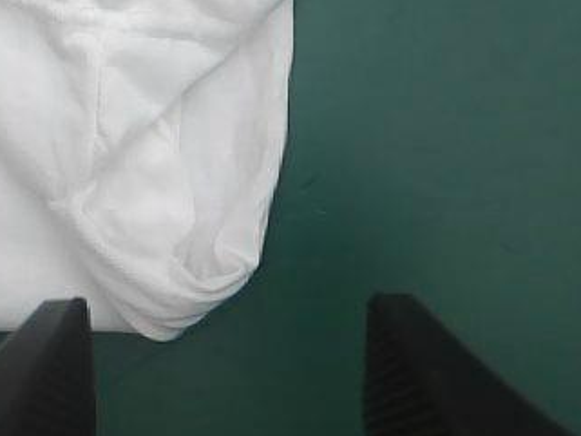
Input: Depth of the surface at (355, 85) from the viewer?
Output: It's roughly 287 millimeters from the lens.
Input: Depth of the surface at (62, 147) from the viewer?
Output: It's roughly 277 millimeters from the lens.
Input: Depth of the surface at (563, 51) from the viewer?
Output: It's roughly 287 millimeters from the lens.
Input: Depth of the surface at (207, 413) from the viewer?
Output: It's roughly 292 millimeters from the lens.
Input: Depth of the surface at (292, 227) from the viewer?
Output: It's roughly 289 millimeters from the lens.
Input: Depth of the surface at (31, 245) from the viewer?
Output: It's roughly 282 millimeters from the lens.
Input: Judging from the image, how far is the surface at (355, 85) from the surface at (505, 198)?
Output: Just about 58 millimeters.
